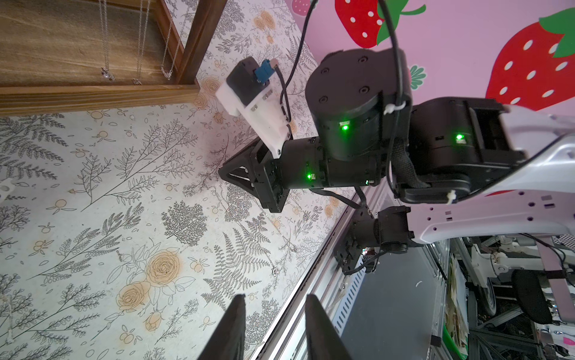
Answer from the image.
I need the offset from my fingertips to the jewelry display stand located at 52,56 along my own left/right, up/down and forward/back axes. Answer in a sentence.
To bring the fingertips to the jewelry display stand, the gripper must move 269 mm to the left, 110 mm up and 216 mm forward.

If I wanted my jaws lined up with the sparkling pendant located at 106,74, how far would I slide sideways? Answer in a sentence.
Laterally, the sparkling pendant located at 106,74 lies away from the gripper tips by 229 mm to the left.

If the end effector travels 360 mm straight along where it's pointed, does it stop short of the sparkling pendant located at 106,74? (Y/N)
N.

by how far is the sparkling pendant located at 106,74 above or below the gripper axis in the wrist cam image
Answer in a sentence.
Aligning the fingers with the sparkling pendant located at 106,74, as seen in the wrist camera, takes a vertical move of 93 mm up.

